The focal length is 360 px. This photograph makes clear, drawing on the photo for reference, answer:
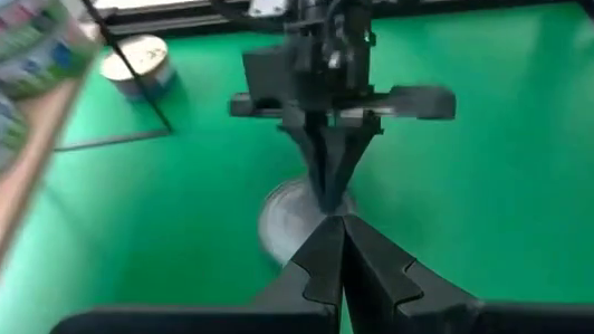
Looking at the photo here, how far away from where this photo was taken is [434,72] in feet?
1.393

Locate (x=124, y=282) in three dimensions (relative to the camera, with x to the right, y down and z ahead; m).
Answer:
(-0.157, 0.105, 0.333)

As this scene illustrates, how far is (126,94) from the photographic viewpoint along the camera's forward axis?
0.473 m

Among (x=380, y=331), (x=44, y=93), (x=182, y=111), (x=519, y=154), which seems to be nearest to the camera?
(x=380, y=331)

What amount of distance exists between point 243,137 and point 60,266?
220 mm

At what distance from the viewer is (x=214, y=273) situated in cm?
32.4

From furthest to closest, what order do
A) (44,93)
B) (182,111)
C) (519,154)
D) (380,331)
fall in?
(182,111) > (519,154) > (44,93) > (380,331)

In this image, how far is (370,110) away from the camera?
9.52 inches

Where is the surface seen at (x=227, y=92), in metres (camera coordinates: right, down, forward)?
(-0.088, -0.095, 0.463)

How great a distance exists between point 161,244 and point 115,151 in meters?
0.151

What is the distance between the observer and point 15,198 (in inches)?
9.13

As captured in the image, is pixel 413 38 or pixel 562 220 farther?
pixel 413 38

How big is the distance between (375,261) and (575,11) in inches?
21.68

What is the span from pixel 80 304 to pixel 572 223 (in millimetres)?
435

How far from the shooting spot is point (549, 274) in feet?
0.899

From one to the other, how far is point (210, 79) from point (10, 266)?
0.974 ft

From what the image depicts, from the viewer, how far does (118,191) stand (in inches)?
15.68

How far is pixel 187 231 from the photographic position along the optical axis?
0.354 m

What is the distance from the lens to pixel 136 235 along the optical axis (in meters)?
0.361

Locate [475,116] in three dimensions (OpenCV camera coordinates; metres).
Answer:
(0.189, -0.053, 0.376)

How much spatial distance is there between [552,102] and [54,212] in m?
0.545
